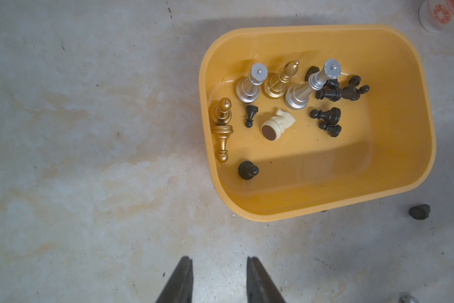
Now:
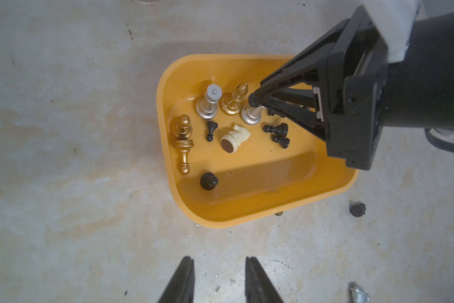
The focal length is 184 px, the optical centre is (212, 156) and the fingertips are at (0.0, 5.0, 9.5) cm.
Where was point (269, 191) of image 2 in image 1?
[314, 184]
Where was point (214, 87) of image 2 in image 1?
[259, 66]
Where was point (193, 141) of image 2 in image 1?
[233, 127]
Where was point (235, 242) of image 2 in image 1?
[272, 236]
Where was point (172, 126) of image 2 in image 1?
[210, 110]
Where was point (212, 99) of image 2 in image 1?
[257, 80]
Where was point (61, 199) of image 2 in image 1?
[106, 181]
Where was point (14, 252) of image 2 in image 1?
[68, 227]
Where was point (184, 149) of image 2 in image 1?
[223, 135]
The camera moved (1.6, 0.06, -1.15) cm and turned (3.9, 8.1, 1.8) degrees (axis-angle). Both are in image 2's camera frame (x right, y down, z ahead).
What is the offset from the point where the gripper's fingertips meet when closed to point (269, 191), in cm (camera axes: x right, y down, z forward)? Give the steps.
In image 1: (314, 184)
Lens distortion: small
Corrected for the turn = (314, 184) rotated by (-3.9, -8.1, -1.8) degrees = (284, 192)
Disparity in x = 284 - 269 = 15 px
Pixels from centre = 284 - 212 = 72 px
Depth = (focal length * move right - pixels from centre * move ahead) / disparity = (184 * 1.6 - 72 * (-1.15)) / 15 = (294.4 - (-82.8)) / 15 = 377.2 / 15 = 25.1 cm
Right of the camera: about 7.7 cm
Down from the camera: about 4.5 cm
Offset = (right, down, depth) - fingertips = (7.7, 4.5, 25.1) - (0.0, 5.0, 9.5) = (7.7, -0.5, 15.6) cm
Would closing now pinch that exact spot? no
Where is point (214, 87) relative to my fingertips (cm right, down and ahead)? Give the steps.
In image 1: (259, 66)
Lens distortion: small
Corrected for the turn = (259, 66) rotated by (-3.9, -8.1, -1.8) degrees = (229, 82)
Disparity in x = 229 - 214 = 15 px
Pixels from centre = 229 - 212 = 17 px
Depth = (focal length * move right - pixels from centre * move ahead) / disparity = (184 * 1.6 - 17 * (-1.15)) / 15 = (294.4 - (-19.55)) / 15 = 313.95 / 15 = 20.9 cm
Right of the camera: about 0.2 cm
Down from the camera: about -7.3 cm
Offset = (right, down, depth) - fingertips = (0.2, -7.3, 20.9) - (0.0, 5.0, 9.5) = (0.2, -12.3, 11.4) cm
Would closing now pinch that exact spot? no
